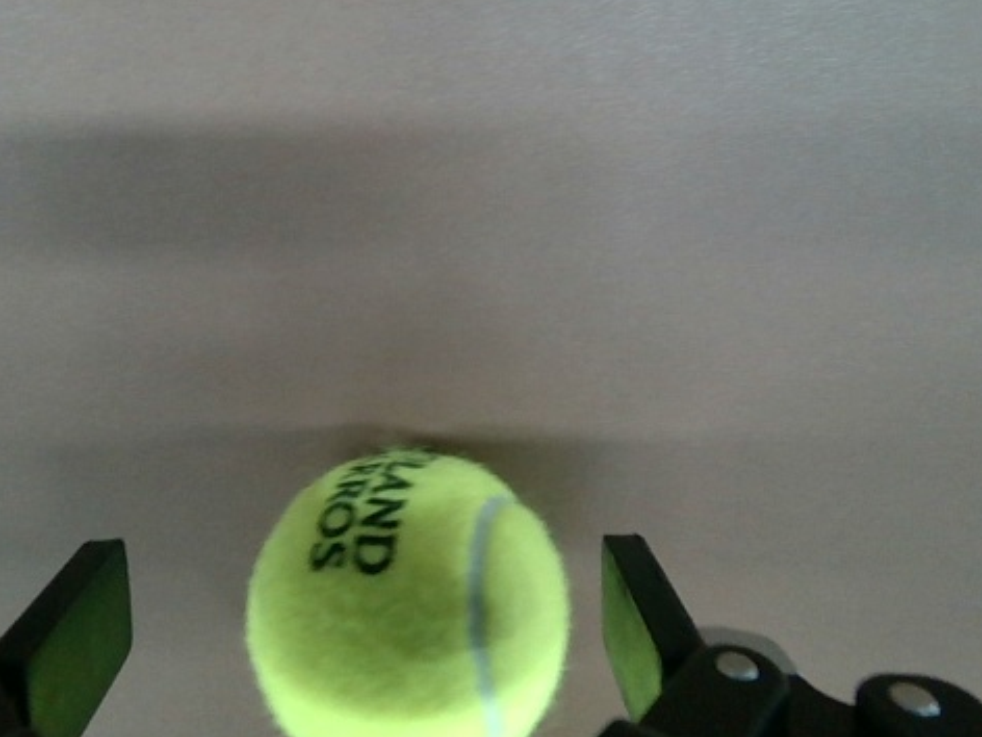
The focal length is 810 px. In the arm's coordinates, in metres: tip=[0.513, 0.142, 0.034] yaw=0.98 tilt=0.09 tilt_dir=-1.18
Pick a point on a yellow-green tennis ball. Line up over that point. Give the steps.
Yellow-green tennis ball: at (410, 611)
Going straight down, the gripper lands at: (365, 552)
Gap right in the picture ≈ 0.010 m
Gap up in the picture ≈ -0.001 m
Picture right, in the arm's axes = (cos(yaw), sin(yaw)) = (cos(0.98), sin(0.98)) = (0.557, 0.830)
Picture up, in the arm's axes = (-sin(yaw), cos(yaw)) = (-0.830, 0.557)
Move = gap right · picture right + gap up · picture up = 0.010 · (0.557, 0.830) + (-0.001) · (-0.830, 0.557) = (0.006, 0.008) m
Target = tip + move = (0.513, 0.142) + (0.006, 0.008) = (0.519, 0.150) m
Distance to move = √(0.006² + 0.008²) = 0.010 m
Already lined up (within 0.02 m)? 0.010 < 0.02, so yes
